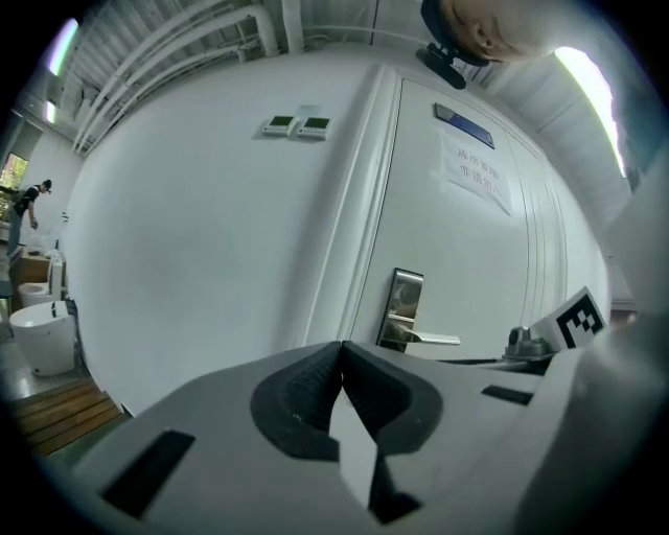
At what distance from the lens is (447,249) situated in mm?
337

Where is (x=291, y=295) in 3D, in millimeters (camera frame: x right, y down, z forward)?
(-96, 62, 314)

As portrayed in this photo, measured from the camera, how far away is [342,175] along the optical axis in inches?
12.79

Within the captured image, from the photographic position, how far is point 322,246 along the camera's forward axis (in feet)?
0.984

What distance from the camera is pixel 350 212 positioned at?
12.57 inches

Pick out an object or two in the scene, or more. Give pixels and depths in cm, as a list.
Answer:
- lock plate (405,308): 31.5 cm

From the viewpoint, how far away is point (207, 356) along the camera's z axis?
0.966ft

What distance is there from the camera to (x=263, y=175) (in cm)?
34.6

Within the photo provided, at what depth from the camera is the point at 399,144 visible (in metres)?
0.368

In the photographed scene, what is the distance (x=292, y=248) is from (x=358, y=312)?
0.195m

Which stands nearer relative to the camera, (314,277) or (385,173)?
(314,277)

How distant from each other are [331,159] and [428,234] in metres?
0.298

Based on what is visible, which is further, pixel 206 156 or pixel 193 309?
pixel 206 156

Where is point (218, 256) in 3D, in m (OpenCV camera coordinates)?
(-0.281, -0.021, 0.322)

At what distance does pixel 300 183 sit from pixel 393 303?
1.129 ft

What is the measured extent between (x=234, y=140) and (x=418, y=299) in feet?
2.222

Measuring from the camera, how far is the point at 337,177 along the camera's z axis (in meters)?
0.343
